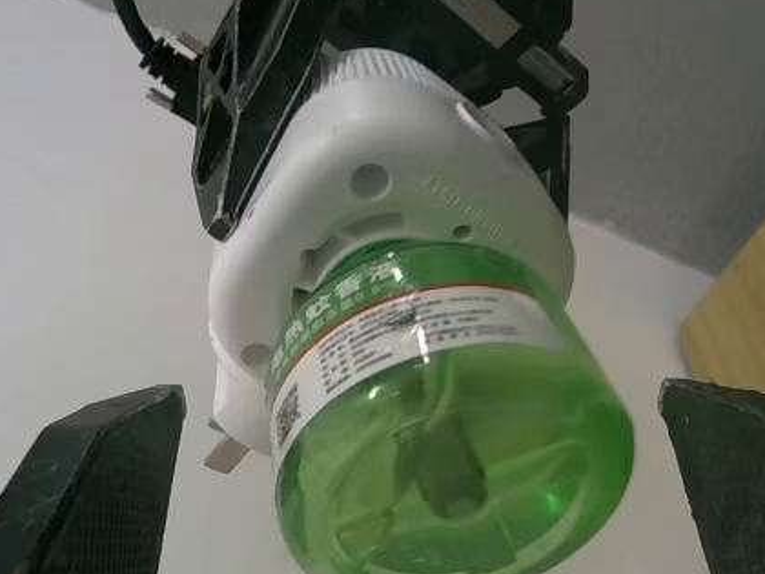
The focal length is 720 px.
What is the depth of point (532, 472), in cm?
9.8
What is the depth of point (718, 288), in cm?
53.8
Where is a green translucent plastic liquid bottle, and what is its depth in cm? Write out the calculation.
Pixel: (385, 441)
Edge pixels: (271, 436), (621, 405)
Span in the image = √((621 - 271)² + (436 - 405)²) = 351 px
Physical span ≈ 4.8 cm
Depth = focal length × physical span / span in the image = 720 × 4.8 / 351 = 9.8 cm
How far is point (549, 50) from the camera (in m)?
0.161
